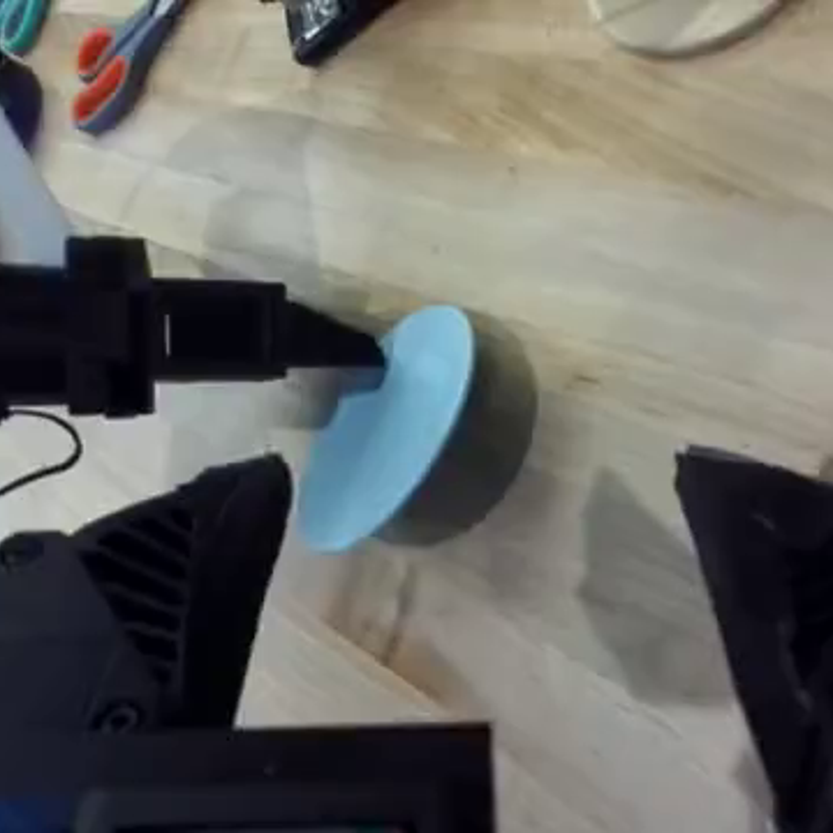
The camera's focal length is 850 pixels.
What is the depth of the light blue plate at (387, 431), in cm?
33.9
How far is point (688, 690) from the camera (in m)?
0.288
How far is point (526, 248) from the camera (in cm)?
35.8
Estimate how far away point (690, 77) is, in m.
0.328
